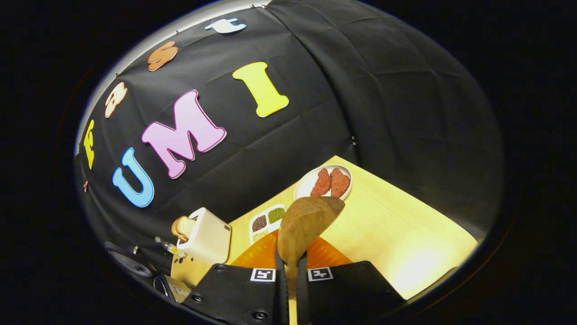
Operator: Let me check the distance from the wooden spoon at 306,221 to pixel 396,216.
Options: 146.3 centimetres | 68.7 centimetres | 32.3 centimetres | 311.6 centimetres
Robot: 32.3 centimetres
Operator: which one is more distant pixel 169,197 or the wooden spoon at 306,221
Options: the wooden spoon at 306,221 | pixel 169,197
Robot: pixel 169,197
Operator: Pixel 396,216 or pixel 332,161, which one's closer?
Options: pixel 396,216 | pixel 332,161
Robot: pixel 396,216
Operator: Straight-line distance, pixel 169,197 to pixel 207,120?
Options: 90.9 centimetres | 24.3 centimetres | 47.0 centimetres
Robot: 47.0 centimetres
